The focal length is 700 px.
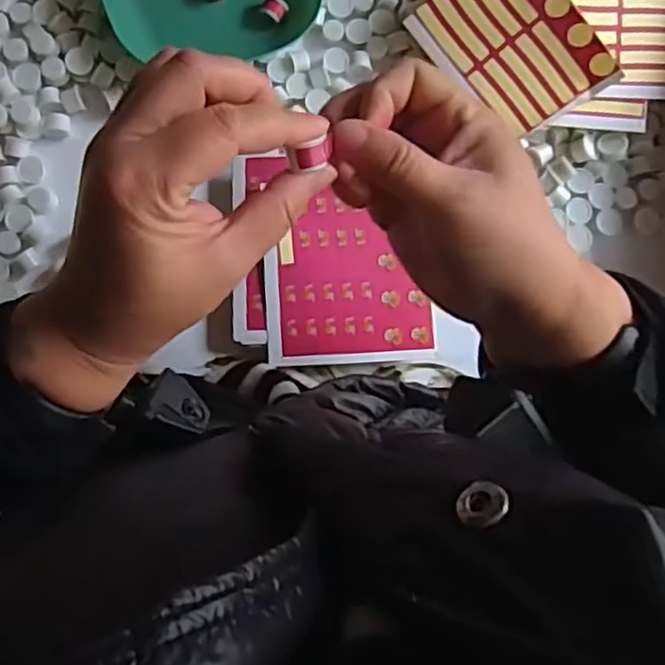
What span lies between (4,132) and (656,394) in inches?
14.76

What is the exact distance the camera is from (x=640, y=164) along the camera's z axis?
0.47 metres

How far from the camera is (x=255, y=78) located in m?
0.24

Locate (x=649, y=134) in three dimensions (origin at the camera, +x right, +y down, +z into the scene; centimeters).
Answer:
(20.6, -13.3, 47.2)

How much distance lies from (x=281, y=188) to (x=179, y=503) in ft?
0.38

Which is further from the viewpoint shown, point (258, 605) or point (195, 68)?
point (195, 68)

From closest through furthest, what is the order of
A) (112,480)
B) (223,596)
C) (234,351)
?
1. (223,596)
2. (112,480)
3. (234,351)

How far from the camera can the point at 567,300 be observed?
0.29 m

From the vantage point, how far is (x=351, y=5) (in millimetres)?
445

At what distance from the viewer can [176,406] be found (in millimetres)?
299

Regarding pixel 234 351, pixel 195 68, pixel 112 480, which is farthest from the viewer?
pixel 234 351

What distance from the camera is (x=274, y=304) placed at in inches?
16.84

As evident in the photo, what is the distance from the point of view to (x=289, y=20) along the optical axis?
1.410 ft

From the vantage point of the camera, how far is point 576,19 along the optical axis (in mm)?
419

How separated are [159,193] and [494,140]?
5.41 inches

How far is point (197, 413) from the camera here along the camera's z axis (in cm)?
30.6

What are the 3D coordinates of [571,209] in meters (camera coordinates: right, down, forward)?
(0.152, -0.082, 0.466)

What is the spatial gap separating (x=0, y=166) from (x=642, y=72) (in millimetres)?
412

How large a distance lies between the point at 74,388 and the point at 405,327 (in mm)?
230

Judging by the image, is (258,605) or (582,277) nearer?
(258,605)

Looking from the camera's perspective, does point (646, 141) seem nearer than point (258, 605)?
No

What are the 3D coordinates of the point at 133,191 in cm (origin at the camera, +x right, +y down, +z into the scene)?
(-6.5, -4.6, 21.9)

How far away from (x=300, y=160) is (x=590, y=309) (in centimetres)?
13.1
